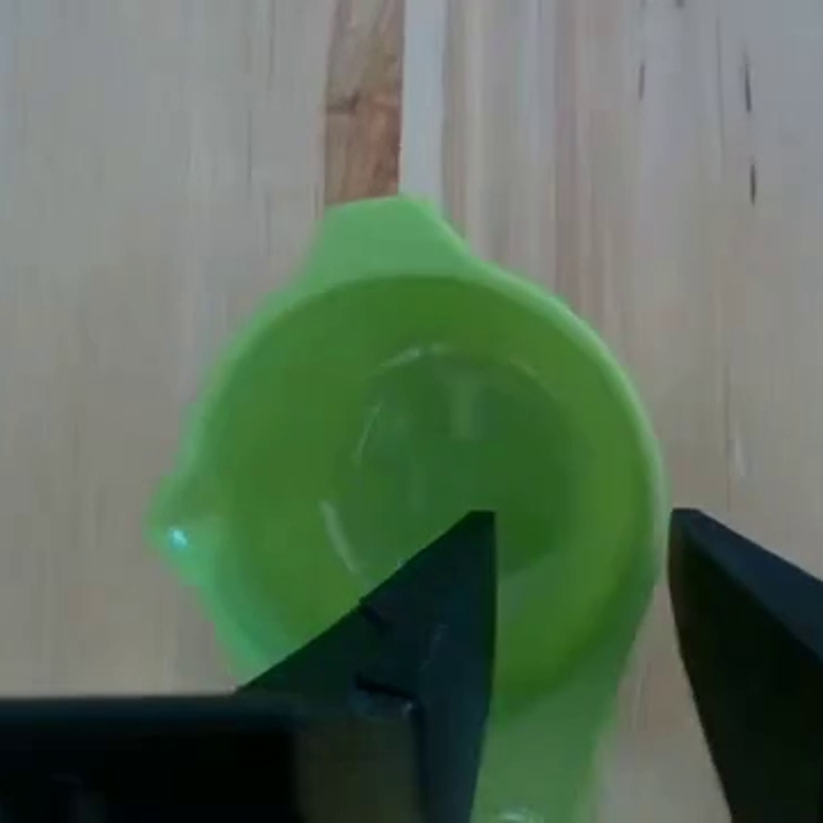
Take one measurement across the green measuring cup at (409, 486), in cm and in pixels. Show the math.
Real size ≈ 7.0 cm
Opposite edges: (217, 370), (639, 626)
Size in the image = √((639 − 217)² + (626 − 370)²) = 494 px
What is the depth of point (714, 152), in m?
0.130
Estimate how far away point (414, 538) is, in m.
0.124
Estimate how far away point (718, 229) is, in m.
0.129
